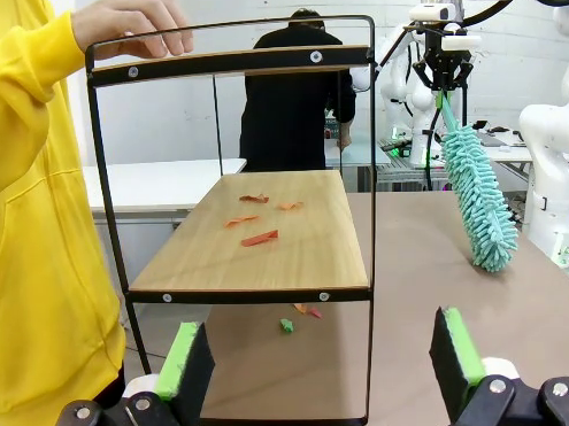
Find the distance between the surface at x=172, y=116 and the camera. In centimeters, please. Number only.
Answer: 302.9
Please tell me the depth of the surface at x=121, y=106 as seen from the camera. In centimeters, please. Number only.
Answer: 215.1
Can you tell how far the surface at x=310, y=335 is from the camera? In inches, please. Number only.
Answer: 20.4
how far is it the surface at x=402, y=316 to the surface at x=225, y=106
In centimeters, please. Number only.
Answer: 320.7
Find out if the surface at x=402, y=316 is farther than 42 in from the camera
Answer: no
